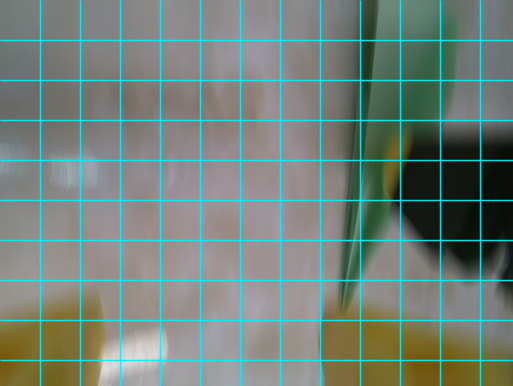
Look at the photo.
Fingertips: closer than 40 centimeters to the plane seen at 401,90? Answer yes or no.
yes
